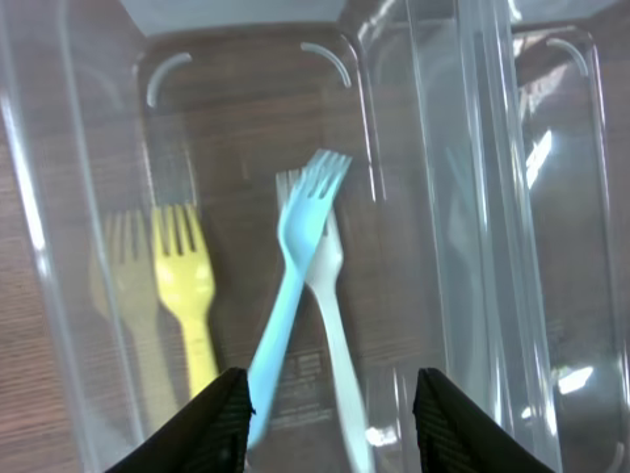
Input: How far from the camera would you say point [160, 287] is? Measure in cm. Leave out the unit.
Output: 21.0
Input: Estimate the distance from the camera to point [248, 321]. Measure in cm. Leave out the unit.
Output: 22.8
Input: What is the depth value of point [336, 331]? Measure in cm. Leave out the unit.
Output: 23.3
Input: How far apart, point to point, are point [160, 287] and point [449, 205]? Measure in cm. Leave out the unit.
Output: 15.7
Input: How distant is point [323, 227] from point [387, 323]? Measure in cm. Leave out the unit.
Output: 6.6
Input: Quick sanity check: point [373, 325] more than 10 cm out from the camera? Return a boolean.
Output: True
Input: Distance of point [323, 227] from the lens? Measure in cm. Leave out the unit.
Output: 22.4
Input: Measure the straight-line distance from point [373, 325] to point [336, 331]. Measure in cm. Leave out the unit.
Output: 2.1
